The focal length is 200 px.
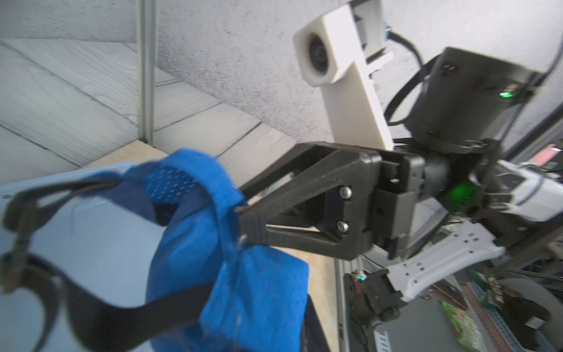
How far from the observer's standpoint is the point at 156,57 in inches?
20.36

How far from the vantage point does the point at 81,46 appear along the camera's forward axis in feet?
1.245

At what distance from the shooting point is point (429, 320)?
595mm

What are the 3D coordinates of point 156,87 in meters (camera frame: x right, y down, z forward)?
(-0.378, -0.266, 0.564)

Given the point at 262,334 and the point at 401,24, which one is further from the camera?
the point at 401,24

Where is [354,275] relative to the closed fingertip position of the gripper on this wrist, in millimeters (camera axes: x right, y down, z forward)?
(187, 185, 461)

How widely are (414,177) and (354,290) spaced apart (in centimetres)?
49.4

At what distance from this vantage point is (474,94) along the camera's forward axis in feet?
0.432

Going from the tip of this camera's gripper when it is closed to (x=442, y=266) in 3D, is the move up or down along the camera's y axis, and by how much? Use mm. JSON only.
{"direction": "down", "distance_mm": 101}

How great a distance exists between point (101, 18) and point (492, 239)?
856 mm

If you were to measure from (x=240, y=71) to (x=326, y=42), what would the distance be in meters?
0.490

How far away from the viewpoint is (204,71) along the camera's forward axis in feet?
1.744

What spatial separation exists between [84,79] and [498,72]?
0.634m

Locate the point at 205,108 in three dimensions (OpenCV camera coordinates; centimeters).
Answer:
(-24.5, -21.7, 58.2)

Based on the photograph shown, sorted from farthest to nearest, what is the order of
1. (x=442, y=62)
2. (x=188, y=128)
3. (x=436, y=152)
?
(x=188, y=128), (x=436, y=152), (x=442, y=62)

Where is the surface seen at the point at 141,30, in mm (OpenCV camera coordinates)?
(-351, -350, 469)

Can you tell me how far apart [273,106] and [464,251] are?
1.762 ft

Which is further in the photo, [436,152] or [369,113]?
[436,152]

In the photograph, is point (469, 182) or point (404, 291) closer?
point (469, 182)

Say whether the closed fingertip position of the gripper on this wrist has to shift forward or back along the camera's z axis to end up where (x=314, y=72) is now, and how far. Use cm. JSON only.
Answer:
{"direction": "forward", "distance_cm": 2.9}

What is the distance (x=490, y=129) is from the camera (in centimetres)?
14.8

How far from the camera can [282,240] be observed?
0.362ft

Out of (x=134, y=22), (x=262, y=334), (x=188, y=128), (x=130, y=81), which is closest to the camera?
(x=262, y=334)

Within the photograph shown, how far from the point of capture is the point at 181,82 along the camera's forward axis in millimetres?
552

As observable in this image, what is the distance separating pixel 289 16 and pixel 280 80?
12.7 centimetres

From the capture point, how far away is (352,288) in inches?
20.59

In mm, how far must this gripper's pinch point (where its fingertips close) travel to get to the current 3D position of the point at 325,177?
60
